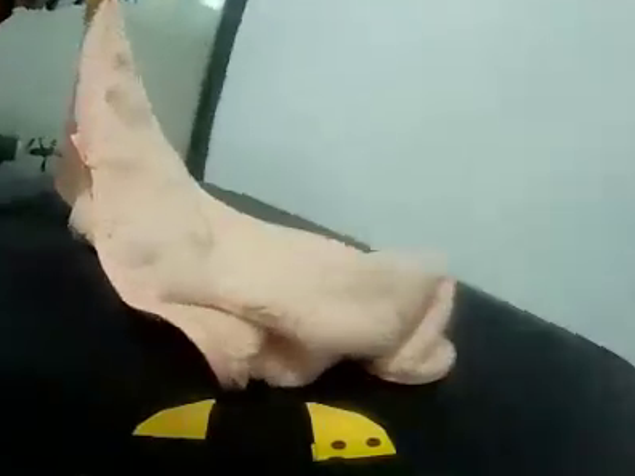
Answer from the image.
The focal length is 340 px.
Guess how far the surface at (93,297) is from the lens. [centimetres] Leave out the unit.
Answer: 20.8
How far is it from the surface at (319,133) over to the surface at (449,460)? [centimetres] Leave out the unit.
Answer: 73.1
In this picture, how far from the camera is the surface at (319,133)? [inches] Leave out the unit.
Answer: 30.6
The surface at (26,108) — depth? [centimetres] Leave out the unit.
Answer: 57.5
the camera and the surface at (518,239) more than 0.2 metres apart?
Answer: yes
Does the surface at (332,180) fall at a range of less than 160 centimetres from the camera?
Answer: yes
